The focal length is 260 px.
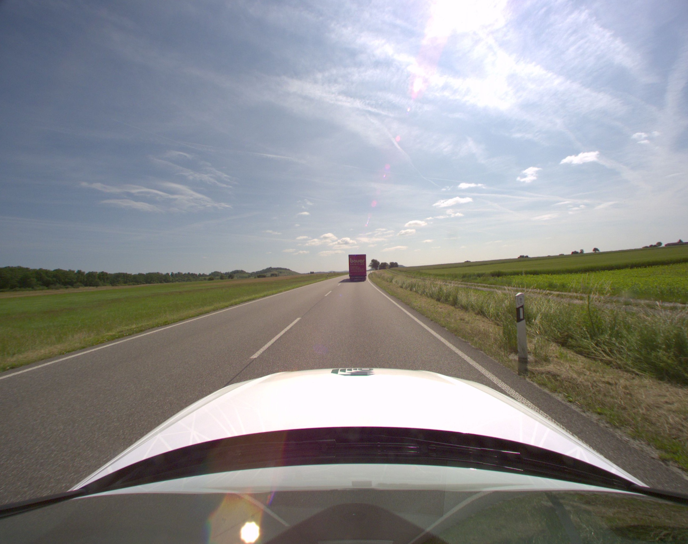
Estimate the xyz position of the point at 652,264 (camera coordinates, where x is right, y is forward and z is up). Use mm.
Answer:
(32532, 27584, 576)

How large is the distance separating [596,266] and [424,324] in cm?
3149

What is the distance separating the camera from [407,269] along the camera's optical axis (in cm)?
7323

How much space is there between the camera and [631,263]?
27.7m

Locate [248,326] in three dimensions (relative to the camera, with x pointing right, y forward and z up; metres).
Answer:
(-2.92, 7.48, -1.61)

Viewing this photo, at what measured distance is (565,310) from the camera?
571 centimetres

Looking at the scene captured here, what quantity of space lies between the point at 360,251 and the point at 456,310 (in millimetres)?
27798

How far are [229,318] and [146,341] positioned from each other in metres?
2.83

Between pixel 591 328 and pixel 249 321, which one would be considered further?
pixel 249 321

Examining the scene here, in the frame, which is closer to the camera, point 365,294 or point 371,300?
point 371,300

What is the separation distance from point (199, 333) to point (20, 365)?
9.54 feet

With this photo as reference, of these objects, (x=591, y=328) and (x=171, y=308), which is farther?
(x=171, y=308)

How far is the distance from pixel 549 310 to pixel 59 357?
429 inches

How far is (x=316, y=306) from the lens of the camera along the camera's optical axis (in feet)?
37.3

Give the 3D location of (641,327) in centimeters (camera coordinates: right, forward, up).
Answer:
(465, 410, -90)

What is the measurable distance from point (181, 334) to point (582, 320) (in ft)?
30.4

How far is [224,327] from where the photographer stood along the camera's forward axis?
7.41m

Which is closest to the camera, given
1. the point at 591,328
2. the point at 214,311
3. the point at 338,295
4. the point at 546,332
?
the point at 591,328

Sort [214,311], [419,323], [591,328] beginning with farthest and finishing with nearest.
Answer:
[214,311] → [419,323] → [591,328]

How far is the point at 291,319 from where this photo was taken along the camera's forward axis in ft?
27.0

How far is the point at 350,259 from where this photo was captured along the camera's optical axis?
122ft

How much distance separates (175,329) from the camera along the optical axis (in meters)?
7.26

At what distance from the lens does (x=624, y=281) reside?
16631mm
